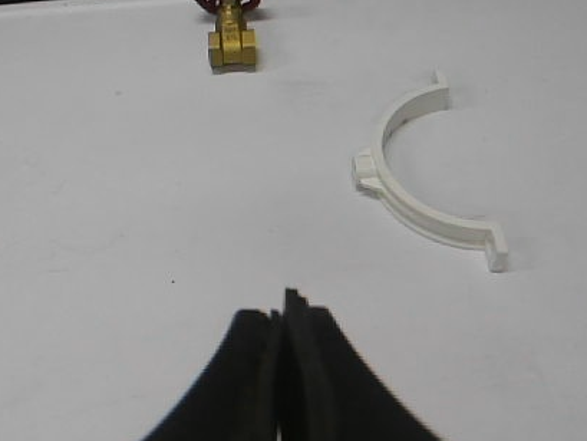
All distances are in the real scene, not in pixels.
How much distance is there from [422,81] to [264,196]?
15.0 centimetres

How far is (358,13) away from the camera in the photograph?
1.777ft

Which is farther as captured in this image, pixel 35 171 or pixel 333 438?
pixel 35 171

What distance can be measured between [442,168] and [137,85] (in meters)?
0.221

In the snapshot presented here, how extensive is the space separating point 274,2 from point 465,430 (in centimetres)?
35.6

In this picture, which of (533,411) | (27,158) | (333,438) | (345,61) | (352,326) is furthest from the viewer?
(345,61)

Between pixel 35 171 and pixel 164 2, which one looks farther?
pixel 164 2

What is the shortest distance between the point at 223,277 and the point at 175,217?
5.3 cm

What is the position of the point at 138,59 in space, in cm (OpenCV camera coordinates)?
(-11.4, -11.8, 51.2)

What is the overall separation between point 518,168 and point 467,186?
3.7 centimetres

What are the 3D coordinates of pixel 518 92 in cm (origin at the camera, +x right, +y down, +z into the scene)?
(15.5, -8.8, 48.6)

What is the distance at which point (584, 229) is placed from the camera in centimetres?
41.6

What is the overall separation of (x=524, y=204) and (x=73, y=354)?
0.272 metres

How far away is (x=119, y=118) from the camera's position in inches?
18.76

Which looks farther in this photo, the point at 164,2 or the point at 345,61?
the point at 164,2

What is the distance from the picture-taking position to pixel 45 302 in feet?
1.279

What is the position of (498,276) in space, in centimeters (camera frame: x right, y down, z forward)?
(11.4, 3.1, 39.7)

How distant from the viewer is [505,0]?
547 mm

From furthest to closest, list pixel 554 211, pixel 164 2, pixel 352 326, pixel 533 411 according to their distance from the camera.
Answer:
pixel 164 2, pixel 554 211, pixel 352 326, pixel 533 411

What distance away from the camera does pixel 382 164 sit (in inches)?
16.66

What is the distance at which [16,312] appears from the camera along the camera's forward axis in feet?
1.267

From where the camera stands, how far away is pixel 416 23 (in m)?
0.534

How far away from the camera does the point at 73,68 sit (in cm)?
50.6
